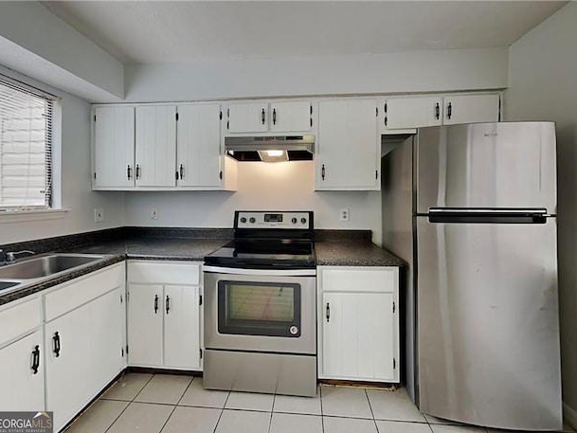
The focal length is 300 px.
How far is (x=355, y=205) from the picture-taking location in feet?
8.65

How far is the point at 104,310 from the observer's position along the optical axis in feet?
6.23

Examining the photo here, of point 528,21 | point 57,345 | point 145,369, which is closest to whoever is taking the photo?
point 57,345

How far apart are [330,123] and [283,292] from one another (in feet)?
4.27

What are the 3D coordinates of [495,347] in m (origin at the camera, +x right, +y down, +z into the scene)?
(1.12, 0.71, 1.62)

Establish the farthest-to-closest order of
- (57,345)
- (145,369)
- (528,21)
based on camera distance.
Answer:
(145,369) > (528,21) > (57,345)

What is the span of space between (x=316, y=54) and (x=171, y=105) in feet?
4.00

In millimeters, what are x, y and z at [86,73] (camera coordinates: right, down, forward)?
(-1362, -966, 2040)

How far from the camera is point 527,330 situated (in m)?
1.60

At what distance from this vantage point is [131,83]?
7.95 feet

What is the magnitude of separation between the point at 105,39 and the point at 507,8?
2515 mm

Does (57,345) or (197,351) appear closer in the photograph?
(57,345)

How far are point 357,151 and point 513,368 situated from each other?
5.35 feet

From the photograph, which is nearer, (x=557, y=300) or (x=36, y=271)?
(x=557, y=300)

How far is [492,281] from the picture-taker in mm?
1605

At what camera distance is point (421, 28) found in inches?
75.0

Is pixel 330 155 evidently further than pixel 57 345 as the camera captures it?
Yes

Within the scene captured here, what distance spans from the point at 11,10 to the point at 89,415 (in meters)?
2.22

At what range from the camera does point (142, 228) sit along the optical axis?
2.85 metres

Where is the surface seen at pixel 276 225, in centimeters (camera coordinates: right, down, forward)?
(-11, 7, 261)

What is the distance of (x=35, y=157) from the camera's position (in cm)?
209

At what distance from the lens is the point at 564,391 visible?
1.74 meters

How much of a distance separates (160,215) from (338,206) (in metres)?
1.66
